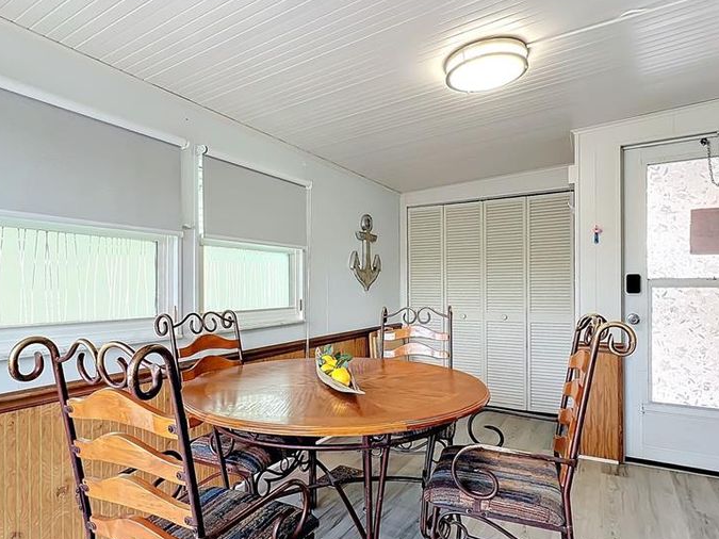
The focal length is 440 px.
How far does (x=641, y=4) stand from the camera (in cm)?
181

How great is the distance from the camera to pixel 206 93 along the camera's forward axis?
98.3 inches

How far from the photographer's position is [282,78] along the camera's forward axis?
2375mm

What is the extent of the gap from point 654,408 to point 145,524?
3.19 metres

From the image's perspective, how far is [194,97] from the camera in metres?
2.53

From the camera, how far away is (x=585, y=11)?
1837 millimetres

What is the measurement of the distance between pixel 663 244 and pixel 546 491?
2217 millimetres

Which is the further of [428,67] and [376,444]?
[428,67]

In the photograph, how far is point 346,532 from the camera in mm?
2185

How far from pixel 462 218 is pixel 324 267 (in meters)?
1.80

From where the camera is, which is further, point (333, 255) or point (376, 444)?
point (333, 255)

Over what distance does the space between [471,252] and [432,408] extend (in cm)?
340

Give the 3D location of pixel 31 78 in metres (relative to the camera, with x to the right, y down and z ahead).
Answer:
(-1.40, -0.81, 1.87)

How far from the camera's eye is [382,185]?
4686mm

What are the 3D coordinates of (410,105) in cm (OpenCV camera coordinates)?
(31, -100, 276)

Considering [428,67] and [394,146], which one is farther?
[394,146]

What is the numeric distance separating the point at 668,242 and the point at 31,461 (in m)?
3.76

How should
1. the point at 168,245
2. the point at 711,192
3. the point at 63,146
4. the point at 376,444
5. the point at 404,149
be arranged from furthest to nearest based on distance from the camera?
the point at 404,149 → the point at 711,192 → the point at 168,245 → the point at 63,146 → the point at 376,444

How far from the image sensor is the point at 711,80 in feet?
8.28

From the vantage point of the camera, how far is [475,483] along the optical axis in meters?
1.60

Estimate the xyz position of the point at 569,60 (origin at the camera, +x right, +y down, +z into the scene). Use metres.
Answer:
(1.03, -1.02, 2.22)

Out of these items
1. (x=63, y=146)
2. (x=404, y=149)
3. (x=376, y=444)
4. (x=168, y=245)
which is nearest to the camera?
(x=376, y=444)

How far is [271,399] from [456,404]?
652 mm
